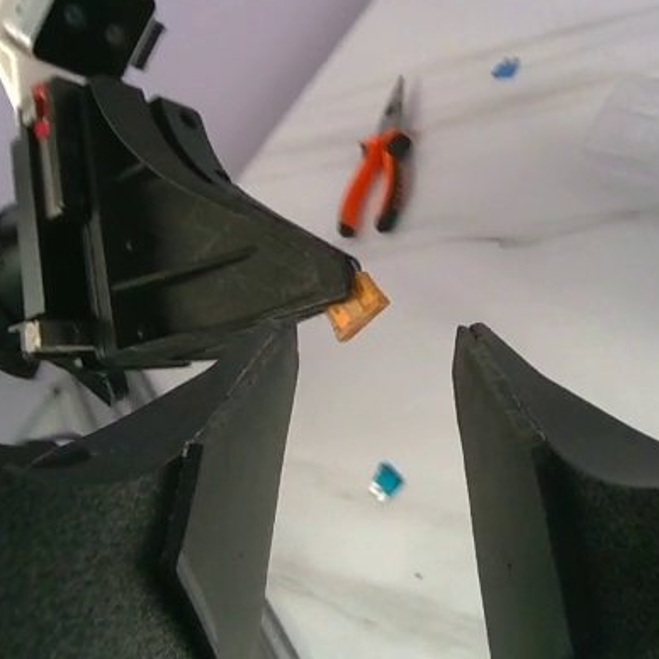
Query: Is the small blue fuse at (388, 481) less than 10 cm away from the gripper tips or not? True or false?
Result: false
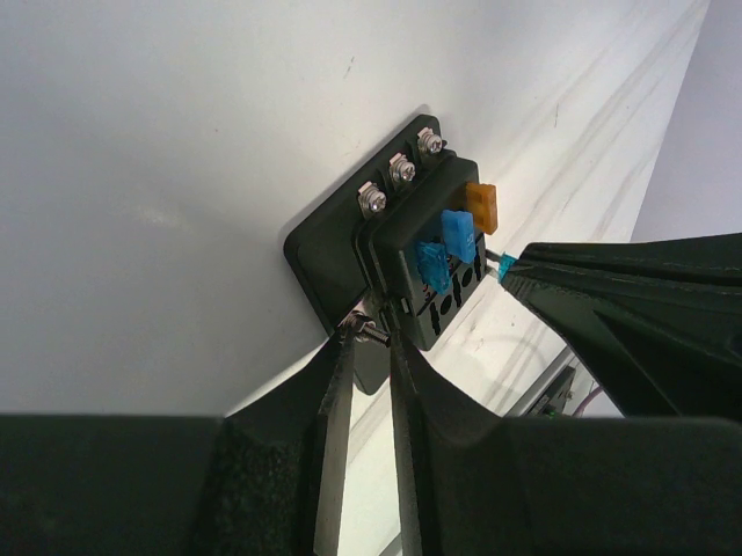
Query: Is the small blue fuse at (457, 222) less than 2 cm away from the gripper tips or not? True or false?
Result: false
